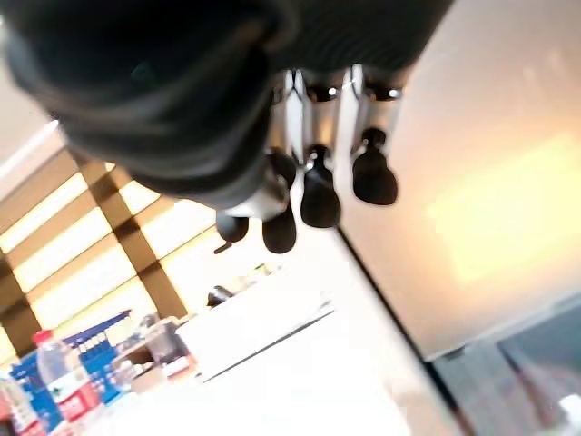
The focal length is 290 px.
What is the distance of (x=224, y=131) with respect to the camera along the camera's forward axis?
0.195ft

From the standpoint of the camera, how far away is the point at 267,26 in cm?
5.4

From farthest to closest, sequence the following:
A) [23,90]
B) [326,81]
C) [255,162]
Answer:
[326,81]
[255,162]
[23,90]

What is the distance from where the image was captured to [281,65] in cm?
6.7

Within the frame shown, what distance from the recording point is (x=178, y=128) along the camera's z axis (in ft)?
0.175

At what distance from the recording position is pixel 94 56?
0.042 metres

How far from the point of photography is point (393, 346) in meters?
0.202

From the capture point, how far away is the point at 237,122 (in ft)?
0.197

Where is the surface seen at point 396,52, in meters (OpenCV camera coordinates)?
(0.031, -0.046, 0.074)

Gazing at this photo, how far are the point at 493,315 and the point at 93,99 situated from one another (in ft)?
0.977

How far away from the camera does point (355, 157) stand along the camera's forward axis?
0.127 m

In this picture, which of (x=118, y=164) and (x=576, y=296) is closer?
(x=118, y=164)

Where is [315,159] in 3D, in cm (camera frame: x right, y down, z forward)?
(1.7, -3.2, 12.6)

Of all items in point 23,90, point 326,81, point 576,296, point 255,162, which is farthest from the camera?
point 576,296

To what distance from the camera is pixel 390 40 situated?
70mm

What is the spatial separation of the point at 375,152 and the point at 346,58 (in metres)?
0.057

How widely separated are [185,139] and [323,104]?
0.073 m

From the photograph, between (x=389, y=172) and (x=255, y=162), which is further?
(x=389, y=172)

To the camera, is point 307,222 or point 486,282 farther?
point 486,282

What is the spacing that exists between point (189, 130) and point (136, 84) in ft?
0.038

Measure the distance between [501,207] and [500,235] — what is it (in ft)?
0.077

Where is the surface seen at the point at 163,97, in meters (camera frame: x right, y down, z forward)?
(-0.019, -0.023, 0.048)

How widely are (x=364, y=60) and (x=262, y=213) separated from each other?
55 millimetres
